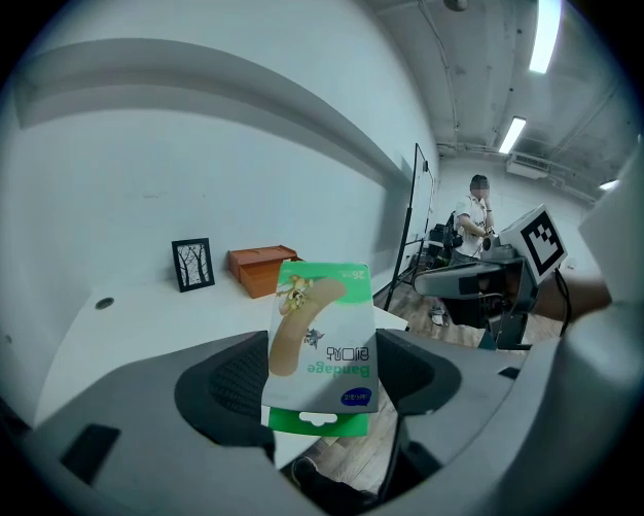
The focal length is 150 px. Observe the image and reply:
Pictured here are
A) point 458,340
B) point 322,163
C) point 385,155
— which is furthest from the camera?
point 458,340

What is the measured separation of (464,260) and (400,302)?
1.075 metres

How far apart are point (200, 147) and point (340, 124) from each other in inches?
28.22

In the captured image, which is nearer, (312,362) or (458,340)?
(312,362)

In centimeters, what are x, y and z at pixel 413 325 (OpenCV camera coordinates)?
(108.3, 80.9, 161.0)

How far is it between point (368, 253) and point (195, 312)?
1553mm

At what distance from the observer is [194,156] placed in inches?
15.85

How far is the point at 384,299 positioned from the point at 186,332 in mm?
2326

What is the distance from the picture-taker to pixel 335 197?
1.010 metres

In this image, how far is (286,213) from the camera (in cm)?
76.9

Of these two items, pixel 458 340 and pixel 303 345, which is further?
pixel 458 340

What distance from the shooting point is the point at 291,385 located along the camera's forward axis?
0.246 ft

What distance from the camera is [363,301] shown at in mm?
100

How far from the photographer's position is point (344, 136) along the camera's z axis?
2.815 ft

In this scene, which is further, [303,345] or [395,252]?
[395,252]

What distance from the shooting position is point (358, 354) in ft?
0.277

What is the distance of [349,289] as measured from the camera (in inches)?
4.06

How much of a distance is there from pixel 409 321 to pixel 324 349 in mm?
2073

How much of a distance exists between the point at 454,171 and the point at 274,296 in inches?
239.06

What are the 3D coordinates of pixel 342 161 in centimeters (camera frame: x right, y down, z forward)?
(13.6, -66.3, 96.1)

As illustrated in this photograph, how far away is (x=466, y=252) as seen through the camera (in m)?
1.364

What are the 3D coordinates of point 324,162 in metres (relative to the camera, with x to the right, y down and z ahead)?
(0.015, -0.579, 0.855)

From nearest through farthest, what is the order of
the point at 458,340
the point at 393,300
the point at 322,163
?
the point at 322,163 < the point at 458,340 < the point at 393,300
